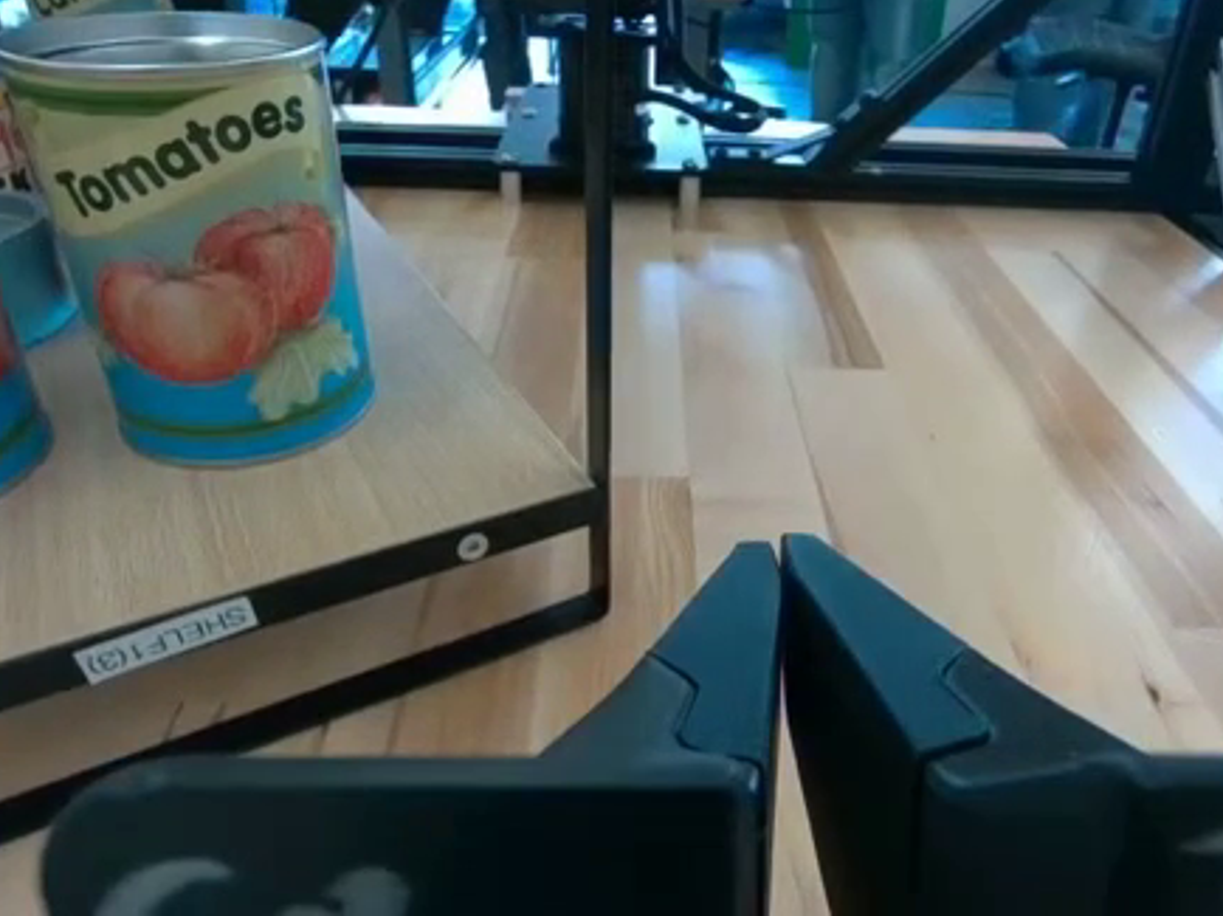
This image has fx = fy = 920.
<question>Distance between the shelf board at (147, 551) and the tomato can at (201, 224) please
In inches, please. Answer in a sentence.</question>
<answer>The vector from the shelf board at (147, 551) to the tomato can at (201, 224) has a length of 2.9 inches.</answer>
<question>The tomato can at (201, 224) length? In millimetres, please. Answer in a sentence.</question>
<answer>The real-world length of the tomato can at (201, 224) comes to approximately 112 millimetres.</answer>
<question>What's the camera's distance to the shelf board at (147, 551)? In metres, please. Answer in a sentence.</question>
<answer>Seen from the camera, the shelf board at (147, 551) lies at a depth of 0.206 metres.</answer>
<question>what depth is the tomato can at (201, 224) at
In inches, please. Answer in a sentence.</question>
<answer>In this image, the depth of the tomato can at (201, 224) is roughly 7.9 inches.</answer>
